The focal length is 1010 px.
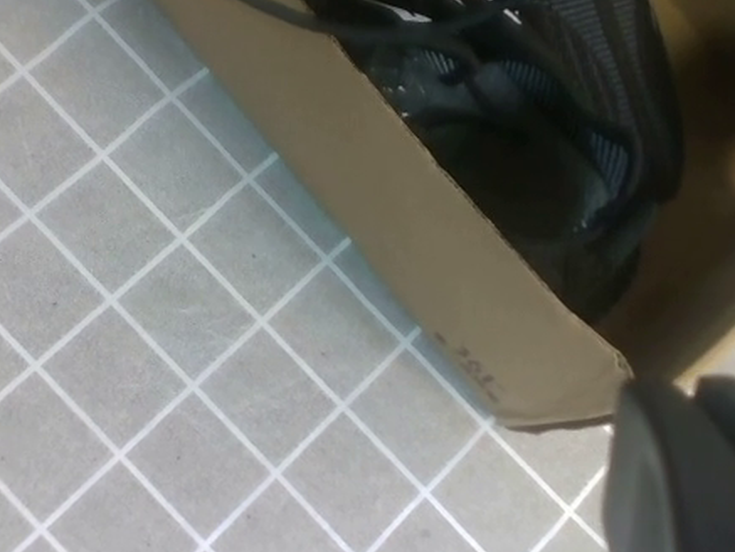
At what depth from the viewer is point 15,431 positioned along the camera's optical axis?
0.384 m

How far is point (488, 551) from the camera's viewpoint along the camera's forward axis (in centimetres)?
41.9

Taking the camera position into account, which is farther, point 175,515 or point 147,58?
point 147,58

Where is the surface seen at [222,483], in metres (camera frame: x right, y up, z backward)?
(-0.057, -0.082, -0.399)

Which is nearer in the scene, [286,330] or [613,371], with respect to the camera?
[613,371]

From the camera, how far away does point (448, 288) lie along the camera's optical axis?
1.243 ft

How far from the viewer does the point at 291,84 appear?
1.230 feet

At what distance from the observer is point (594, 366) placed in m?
0.326

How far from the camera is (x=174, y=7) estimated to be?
41.9cm

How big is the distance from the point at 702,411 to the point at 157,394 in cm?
31.7

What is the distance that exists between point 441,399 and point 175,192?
14.2 centimetres

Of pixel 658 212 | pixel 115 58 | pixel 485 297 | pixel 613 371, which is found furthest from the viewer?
pixel 658 212

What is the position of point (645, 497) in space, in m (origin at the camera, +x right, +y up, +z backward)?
(0.026, -0.021, -0.097)

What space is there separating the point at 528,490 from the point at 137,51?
0.251 m

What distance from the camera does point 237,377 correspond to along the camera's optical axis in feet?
1.347

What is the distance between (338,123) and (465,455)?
0.500 ft

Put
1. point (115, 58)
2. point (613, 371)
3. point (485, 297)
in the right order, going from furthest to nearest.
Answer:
point (115, 58)
point (485, 297)
point (613, 371)

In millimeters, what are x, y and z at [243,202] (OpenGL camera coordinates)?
(-53, 31, -429)

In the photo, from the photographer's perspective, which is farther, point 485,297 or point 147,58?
point 147,58

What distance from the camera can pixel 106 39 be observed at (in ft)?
1.417

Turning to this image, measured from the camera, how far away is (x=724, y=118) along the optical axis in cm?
49.5
